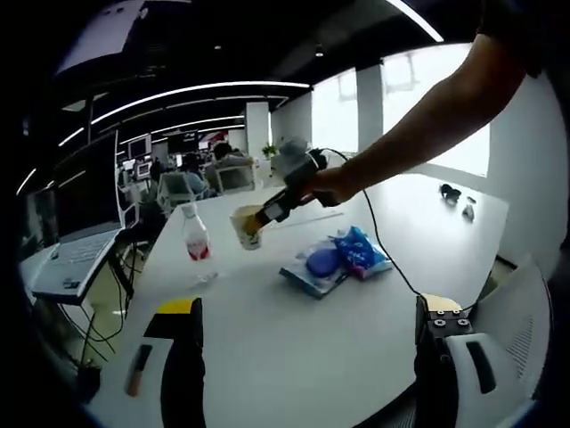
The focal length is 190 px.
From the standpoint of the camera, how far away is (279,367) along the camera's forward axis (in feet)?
0.664

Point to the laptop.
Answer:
[67,259]

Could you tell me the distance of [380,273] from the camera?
1.279ft

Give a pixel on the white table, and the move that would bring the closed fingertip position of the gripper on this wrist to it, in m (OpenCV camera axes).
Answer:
[294, 330], offset (-0.012, 0.127, 0.143)

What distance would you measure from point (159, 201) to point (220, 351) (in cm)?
264.1

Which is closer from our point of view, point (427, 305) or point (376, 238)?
point (427, 305)

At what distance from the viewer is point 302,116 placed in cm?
473.3

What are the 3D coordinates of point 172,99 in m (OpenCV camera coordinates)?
(-3.379, -3.114, 3.220)

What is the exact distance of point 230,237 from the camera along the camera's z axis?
0.572 metres

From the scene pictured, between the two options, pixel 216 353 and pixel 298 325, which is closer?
pixel 216 353

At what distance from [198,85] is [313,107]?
295.1 cm

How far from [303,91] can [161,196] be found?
4481 millimetres

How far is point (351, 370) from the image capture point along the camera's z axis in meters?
0.192

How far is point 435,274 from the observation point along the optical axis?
0.358 metres

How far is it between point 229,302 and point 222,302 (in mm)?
16

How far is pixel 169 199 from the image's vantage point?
6.639 feet

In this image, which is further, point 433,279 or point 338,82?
point 338,82

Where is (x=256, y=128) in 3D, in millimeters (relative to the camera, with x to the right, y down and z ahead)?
(-1440, -2790, 5168)

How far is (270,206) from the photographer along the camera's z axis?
0.325 m

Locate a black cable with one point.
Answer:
[389,256]
